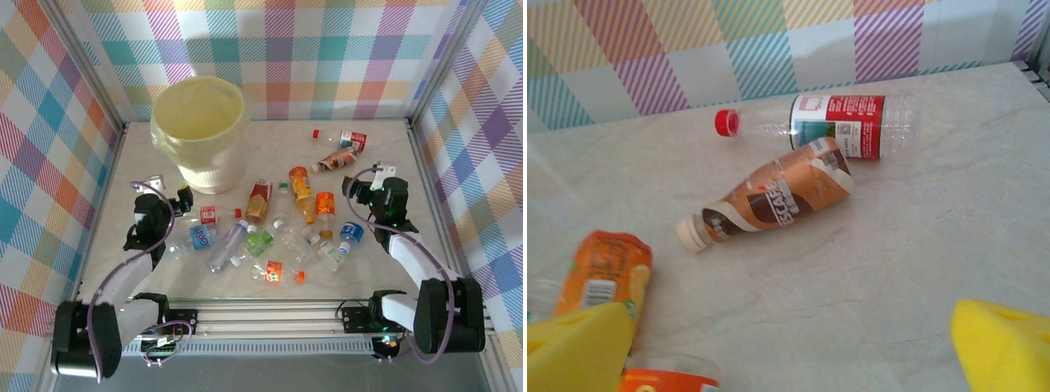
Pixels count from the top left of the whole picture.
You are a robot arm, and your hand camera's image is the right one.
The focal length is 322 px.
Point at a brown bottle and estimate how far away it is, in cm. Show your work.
Location: (772, 196)
Edges: (680, 242), (846, 161)
Span in pixels = sqrt((846 - 680)**2 + (242 - 161)**2) = 185 px
Physical span ~ 16.1 cm
Distance from the camera = focal length * physical span / span in pixels = 322 * 16.1 / 185 = 28.0 cm
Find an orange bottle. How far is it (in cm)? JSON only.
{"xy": [600, 274], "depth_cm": 23.8}
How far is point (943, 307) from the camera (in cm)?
23.4
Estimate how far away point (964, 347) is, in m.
0.09
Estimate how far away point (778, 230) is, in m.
0.31
